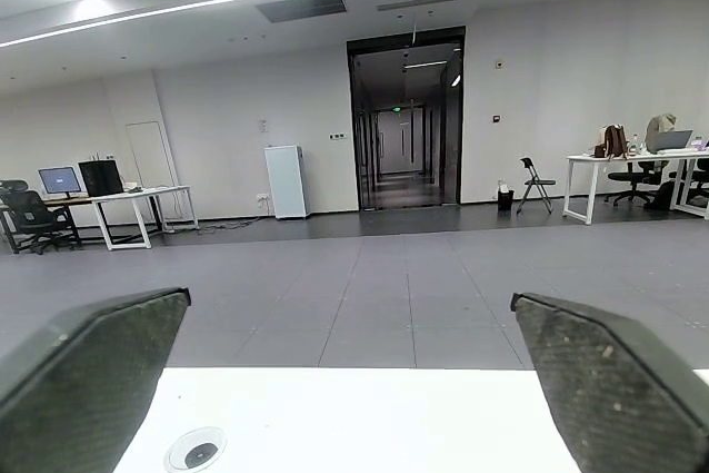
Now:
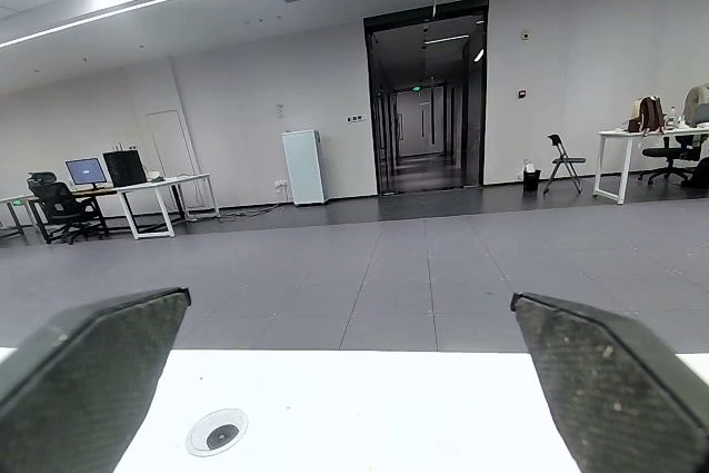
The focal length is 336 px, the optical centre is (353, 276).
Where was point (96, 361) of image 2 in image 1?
on the gripper
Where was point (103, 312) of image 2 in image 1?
on the gripper
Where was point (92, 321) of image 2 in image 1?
on the gripper
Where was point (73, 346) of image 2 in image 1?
on the gripper
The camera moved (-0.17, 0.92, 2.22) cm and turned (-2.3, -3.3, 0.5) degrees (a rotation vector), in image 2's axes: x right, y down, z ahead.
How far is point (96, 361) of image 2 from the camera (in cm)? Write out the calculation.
Same point in image 1: it moves with the camera, so can't triangulate
Depth ≈ 6.5 cm
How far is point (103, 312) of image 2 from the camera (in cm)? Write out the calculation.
Same point in image 1: it moves with the camera, so can't triangulate
Depth ≈ 6.7 cm
